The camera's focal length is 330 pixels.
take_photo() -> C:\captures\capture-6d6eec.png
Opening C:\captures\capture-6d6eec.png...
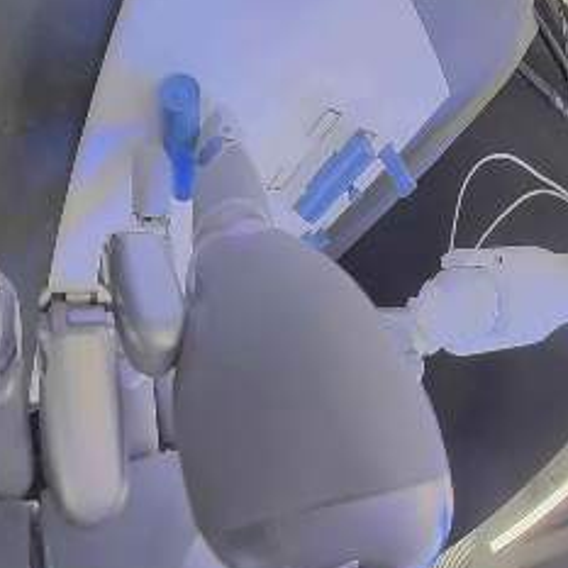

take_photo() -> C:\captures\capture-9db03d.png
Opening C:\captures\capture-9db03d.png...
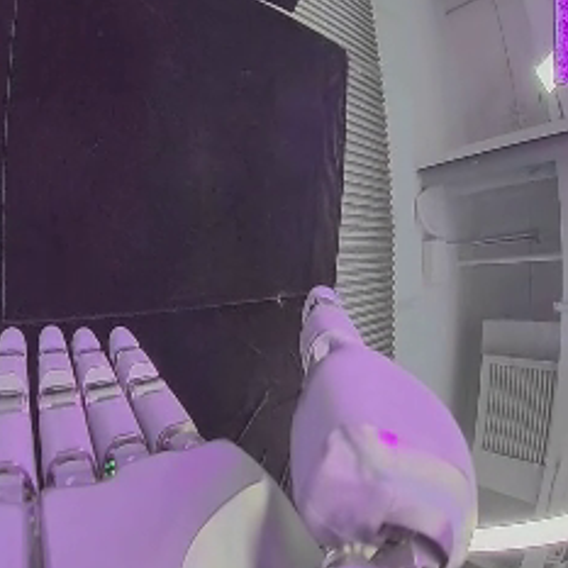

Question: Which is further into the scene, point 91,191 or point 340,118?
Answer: Point 340,118

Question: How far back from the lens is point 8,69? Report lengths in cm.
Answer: 48.3 cm

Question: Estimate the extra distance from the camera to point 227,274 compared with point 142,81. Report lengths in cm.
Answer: 21.6 cm

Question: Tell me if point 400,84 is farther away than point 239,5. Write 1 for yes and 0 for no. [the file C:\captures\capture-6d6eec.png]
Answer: 1

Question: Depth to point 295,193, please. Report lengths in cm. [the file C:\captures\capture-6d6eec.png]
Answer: 22.9 cm

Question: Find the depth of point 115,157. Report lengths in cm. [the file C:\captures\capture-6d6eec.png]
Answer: 11.2 cm

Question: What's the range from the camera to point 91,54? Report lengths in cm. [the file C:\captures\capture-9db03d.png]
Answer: 60.3 cm

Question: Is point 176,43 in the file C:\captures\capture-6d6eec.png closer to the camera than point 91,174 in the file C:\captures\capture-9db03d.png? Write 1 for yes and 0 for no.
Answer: 1

